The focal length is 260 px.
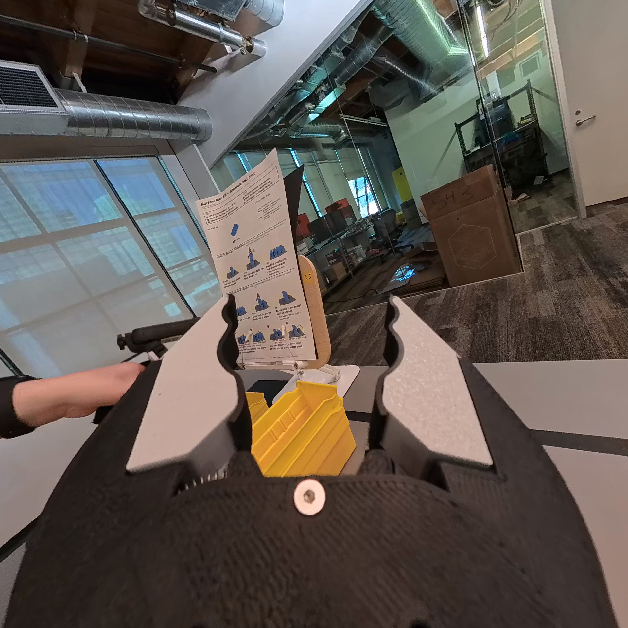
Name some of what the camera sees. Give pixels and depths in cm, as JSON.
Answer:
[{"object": "cardboard box", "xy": [472, 227], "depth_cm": 231.6}, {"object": "grey table", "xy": [543, 391], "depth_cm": 41.0}, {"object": "instruction sheet", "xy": [261, 258], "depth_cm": 59.2}]

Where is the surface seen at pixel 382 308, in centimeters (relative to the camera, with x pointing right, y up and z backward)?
(78.8, 6.6, -303.2)

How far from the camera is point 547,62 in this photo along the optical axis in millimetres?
2654

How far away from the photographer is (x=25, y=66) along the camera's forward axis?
1.843m

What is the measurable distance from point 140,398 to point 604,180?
430.7cm

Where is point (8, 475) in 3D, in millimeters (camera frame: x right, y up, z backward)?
(-2355, -1249, -2035)

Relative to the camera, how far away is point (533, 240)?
284.1 centimetres

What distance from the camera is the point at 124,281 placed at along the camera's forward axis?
2.904m

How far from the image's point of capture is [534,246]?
268.6 cm

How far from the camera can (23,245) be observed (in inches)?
93.22

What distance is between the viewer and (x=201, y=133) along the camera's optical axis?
307.9 cm

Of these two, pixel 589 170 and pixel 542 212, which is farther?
pixel 542 212

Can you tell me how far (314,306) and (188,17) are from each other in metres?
2.576

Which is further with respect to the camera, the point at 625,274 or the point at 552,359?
the point at 625,274

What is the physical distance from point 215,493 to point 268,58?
11.221 ft

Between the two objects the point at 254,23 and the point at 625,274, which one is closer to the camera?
the point at 625,274

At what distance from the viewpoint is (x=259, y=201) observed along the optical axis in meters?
0.578

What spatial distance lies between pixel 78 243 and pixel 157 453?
3581mm
